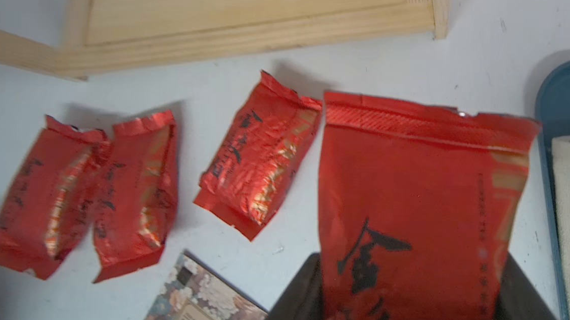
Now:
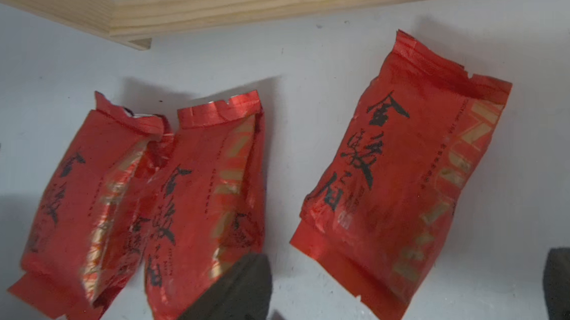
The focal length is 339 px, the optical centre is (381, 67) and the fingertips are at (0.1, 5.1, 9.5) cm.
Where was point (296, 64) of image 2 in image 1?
[199, 91]
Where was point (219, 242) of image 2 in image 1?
[145, 204]
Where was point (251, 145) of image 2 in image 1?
[167, 145]
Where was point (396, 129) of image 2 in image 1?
[254, 129]
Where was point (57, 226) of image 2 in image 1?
[22, 209]
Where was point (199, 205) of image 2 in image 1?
[131, 184]
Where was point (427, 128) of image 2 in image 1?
[272, 127]
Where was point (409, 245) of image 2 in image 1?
[260, 193]
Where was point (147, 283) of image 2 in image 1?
[95, 237]
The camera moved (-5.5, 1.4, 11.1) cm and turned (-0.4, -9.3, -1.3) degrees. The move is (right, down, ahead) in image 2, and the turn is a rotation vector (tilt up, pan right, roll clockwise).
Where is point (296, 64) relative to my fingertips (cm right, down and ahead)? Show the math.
Same point in image 1: (199, 91)
Lens distortion: small
With the camera's turn undone = (199, 91) rotated by (0.4, 9.3, 1.3) degrees = (264, 84)
Disparity in x = 264 - 296 = -32 px
Pixels from centre = 264 - 381 = -117 px
Depth = (focal length * move right - pixels from centre * move ahead) / disparity = (339 * (-5.5) - (-117) * 11.1) / (-32) = (-1864.5 - (-1298.7)) / (-32) = -565.8 / (-32) = 17.7 cm
Right of the camera = (x - centre x) * depth / focal length = (296 - 381) * 17.7 / 339 = -4.4 cm
Down from the camera = (y - centre y) * depth / focal length = (64 - 67) * 17.7 / 339 = -0.2 cm
From the fingertips = (right, down, depth) - fingertips = (-4.4, -0.2, 17.7) - (0.1, 5.1, 9.5) = (-4.5, -5.3, 8.2) cm
If I closed now, would that point be between the fingertips? no
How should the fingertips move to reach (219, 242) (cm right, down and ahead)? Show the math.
Same point in image 1: (145, 204)
Lens distortion: small
With the camera's turn undone = (145, 204) rotated by (0.4, 9.3, 1.3) degrees = (217, 185)
Disparity in y = 185 - 242 = -57 px
Pixels from centre = 185 - 67 = 118 px
Depth = (focal length * move down - pixels from centre * move ahead) / disparity = (339 * 1.4 - 118 * 11.1) / (-57) = (474.6 - 1309.8) / (-57) = -835.2 / (-57) = 14.7 cm
Right of the camera ≈ -7.1 cm
Down from the camera ≈ 7.0 cm
From the fingertips = (right, down, depth) - fingertips = (-7.1, 7.0, 14.7) - (0.1, 5.1, 9.5) = (-7.2, 1.9, 5.2) cm
If I closed now, would that point be between the fingertips? no
